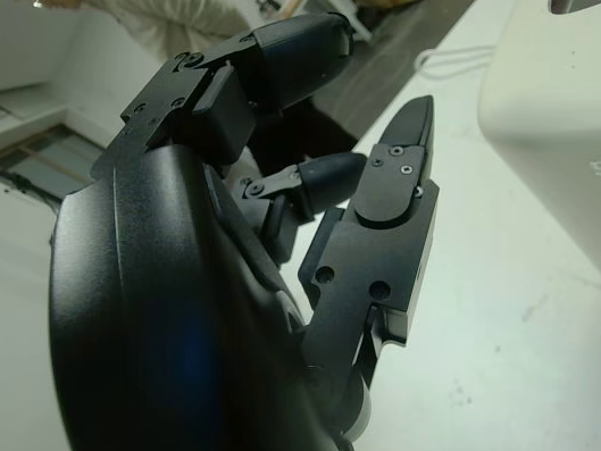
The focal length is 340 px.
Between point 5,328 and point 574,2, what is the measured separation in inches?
89.02

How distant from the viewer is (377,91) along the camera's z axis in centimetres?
244.4

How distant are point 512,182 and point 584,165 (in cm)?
20.7

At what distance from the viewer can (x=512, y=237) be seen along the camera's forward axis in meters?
0.250

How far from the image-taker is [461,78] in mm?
411

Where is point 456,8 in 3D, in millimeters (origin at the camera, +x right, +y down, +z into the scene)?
(1021, -1421, 2210)

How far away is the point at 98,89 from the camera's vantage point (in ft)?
11.977

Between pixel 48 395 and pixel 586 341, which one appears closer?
pixel 586 341

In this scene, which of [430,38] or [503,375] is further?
[430,38]

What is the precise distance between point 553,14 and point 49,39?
13.745 ft

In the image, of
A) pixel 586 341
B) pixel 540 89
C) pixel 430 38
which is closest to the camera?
pixel 540 89

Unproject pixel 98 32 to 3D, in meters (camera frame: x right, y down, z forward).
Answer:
(-1.981, -1.892, 3.405)

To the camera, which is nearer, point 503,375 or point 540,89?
point 540,89

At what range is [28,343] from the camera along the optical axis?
1.676m

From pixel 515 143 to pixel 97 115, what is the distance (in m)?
4.477

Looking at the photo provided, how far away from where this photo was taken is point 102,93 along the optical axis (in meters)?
3.672

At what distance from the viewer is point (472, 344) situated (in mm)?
232

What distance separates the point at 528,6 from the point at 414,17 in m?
3.056

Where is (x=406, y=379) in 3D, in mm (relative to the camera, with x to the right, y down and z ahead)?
(82, 120, 257)

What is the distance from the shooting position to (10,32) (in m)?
2.747

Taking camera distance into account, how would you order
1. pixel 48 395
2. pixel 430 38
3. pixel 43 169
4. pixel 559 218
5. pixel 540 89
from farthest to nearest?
pixel 43 169 > pixel 430 38 > pixel 48 395 > pixel 559 218 > pixel 540 89

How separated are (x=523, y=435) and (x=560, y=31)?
0.201 metres

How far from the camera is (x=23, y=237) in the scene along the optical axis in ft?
6.802
